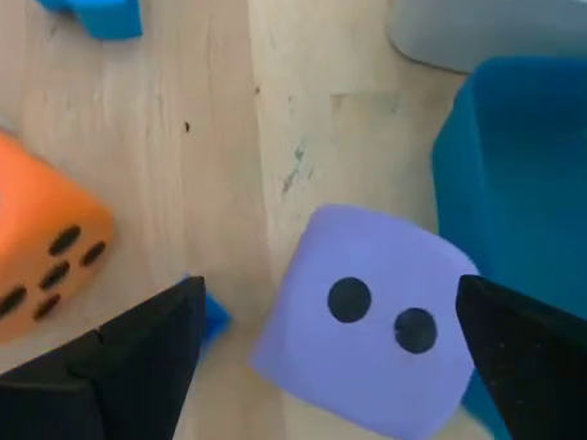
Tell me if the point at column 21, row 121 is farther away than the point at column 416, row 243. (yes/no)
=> Yes.
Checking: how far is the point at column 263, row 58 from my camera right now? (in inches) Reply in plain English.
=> Its depth is about 10.3 inches.
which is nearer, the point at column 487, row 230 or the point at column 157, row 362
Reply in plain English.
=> Should be the point at column 157, row 362.
